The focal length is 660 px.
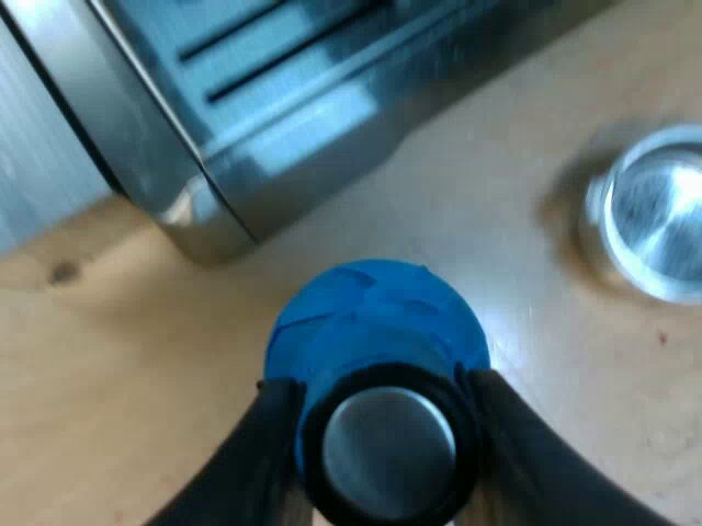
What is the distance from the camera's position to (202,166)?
19.8cm

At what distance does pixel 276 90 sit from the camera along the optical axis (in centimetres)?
20.2

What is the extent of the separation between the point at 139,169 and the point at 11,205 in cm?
3.9

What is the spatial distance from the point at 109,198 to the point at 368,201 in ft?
0.313

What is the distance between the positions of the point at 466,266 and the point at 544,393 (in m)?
0.056

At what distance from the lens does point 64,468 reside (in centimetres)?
23.9

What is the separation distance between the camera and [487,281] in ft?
0.835

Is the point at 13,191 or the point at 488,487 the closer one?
the point at 488,487

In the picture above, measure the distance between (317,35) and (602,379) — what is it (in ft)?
0.527

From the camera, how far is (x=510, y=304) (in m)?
0.254

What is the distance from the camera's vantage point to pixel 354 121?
20.7 centimetres

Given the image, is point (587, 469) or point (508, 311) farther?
point (508, 311)

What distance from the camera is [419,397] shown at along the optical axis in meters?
0.088

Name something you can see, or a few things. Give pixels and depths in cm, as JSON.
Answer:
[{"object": "pale wooden counter", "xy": [132, 362], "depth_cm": 24.5}, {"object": "dark knot", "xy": [63, 271], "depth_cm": 24.0}, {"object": "brushed-steel espresso machine", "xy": [274, 99], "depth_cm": 20.2}]

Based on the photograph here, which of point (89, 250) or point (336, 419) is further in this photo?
point (89, 250)

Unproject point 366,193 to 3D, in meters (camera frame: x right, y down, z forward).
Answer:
(0.003, -0.033, 0.257)

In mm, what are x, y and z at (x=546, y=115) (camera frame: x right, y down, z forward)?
(74, -65, 264)

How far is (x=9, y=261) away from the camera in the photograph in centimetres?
20.4
